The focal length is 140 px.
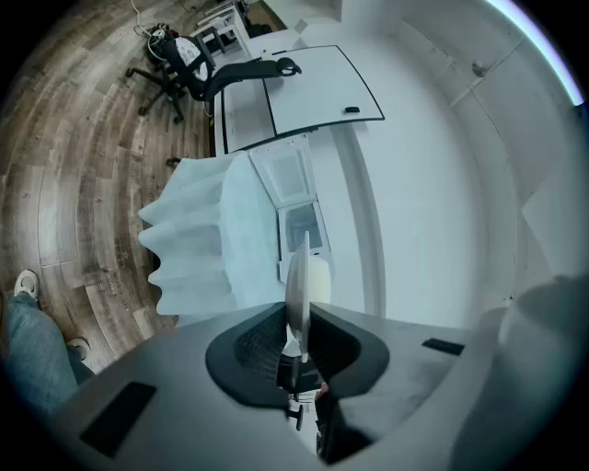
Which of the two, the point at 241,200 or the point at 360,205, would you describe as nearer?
the point at 241,200

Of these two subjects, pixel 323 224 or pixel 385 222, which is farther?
pixel 385 222

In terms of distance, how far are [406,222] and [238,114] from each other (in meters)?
2.104

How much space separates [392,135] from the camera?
94.5cm

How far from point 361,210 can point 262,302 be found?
113.8 cm

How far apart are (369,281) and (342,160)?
119.0 centimetres

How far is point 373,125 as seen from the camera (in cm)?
95.6

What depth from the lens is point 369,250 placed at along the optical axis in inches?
47.61

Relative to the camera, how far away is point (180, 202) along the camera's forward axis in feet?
1.094

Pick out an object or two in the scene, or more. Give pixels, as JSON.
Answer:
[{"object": "plate", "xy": [299, 271]}]

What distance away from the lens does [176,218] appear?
0.315 meters

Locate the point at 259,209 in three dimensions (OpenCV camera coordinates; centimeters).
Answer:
(-14.9, -10.9, 56.2)

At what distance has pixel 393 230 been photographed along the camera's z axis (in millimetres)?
1023

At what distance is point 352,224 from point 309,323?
123.8 centimetres

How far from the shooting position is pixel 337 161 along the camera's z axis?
1.165 m

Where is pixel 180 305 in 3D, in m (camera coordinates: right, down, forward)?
(-0.303, 0.187, 0.284)

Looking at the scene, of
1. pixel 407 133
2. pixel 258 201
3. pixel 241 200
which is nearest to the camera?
pixel 241 200

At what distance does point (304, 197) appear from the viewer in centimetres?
75.8
